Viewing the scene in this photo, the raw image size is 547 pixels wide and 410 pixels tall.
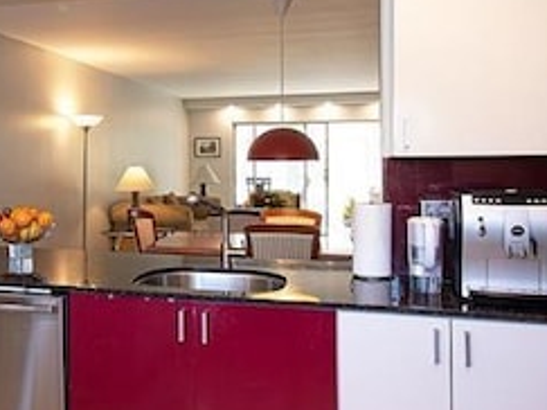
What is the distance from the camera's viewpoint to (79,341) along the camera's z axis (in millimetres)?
2469

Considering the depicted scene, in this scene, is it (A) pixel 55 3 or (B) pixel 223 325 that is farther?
(A) pixel 55 3

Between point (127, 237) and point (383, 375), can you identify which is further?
point (127, 237)

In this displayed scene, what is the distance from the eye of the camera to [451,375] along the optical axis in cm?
235

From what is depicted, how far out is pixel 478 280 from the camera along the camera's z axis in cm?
254

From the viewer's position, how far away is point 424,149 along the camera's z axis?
2.71 m

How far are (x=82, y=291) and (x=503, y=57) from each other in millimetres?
1712

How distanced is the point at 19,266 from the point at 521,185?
6.66 feet

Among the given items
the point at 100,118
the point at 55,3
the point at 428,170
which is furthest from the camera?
the point at 100,118

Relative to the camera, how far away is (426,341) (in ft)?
7.73

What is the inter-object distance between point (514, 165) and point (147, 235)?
11.6ft

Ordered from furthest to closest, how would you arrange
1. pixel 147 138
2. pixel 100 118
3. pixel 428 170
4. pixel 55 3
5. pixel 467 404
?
pixel 147 138, pixel 100 118, pixel 55 3, pixel 428 170, pixel 467 404

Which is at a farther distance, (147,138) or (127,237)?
(147,138)

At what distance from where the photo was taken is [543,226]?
2494 mm

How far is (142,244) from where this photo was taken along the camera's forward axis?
5728 millimetres

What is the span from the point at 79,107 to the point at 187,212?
2.53 metres

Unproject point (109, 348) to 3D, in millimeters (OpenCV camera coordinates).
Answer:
(-598, 518, 2459)

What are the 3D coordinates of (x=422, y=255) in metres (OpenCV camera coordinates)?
(0.49, 0.17, 2.63)

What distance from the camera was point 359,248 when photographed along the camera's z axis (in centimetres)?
274

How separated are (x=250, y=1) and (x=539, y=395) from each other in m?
3.27

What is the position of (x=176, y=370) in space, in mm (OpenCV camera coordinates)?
(-349, 577, 2434)

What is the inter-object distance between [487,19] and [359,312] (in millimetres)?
1151

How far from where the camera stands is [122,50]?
6473mm
